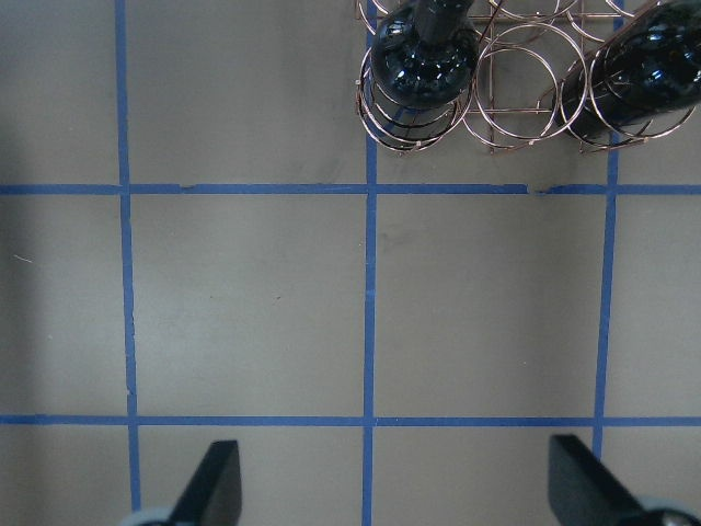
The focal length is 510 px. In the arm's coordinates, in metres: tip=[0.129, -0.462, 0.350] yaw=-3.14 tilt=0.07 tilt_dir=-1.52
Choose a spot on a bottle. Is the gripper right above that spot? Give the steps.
Bottle: at (424, 44)
Going straight down, the gripper lands at: (367, 305)
Offset right in the image ~ 0.034 m
Offset up in the image ~ 0.183 m
Image right, in the arm's axes = (cos(yaw), sin(yaw)) = (cos(-3.14), sin(-3.14)) = (-1.000, -0.002)
Image up, in the arm's axes = (-sin(yaw), cos(yaw)) = (0.002, -1.000)
Move = offset right * image right + offset up * image up = 0.034 * (-1.000, -0.002) + 0.183 * (0.002, -1.000) = (-0.034, -0.183) m
Target = tip + move = (0.129, -0.462) + (-0.034, -0.183) = (0.095, -0.645) m
Length of the move = sqrt((-0.034)**2 + (-0.183)**2) = 0.186 m
Lined up (within 0.02 m)? 0.186 >= 0.02, so no
